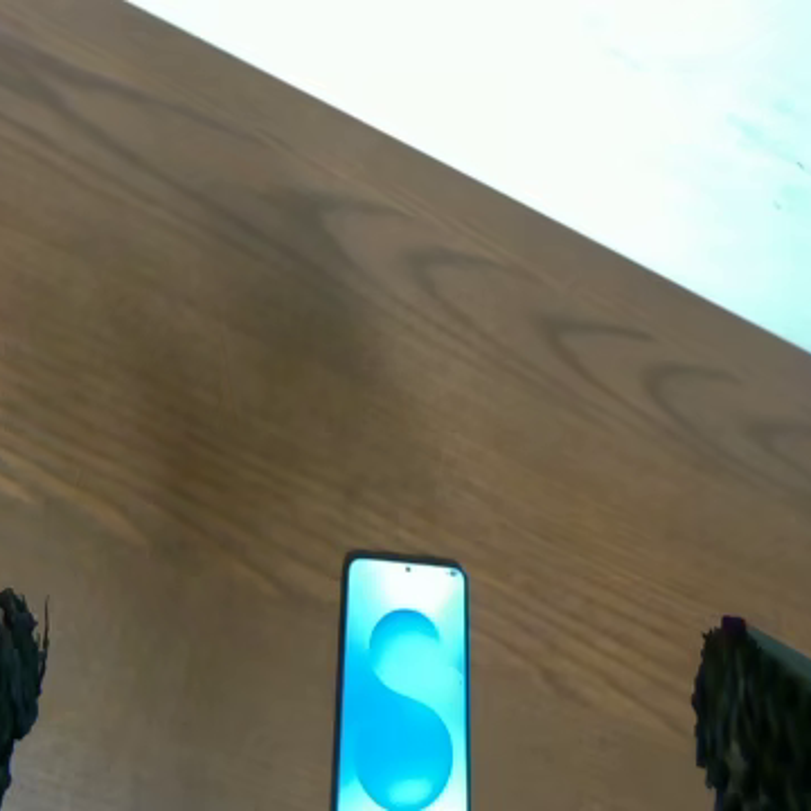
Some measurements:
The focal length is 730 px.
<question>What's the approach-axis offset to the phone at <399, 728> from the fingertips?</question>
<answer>Roughly 8in.</answer>
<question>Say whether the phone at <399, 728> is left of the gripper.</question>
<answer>no</answer>
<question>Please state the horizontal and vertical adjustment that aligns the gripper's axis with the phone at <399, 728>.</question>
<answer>Right 1in, down 10in.</answer>
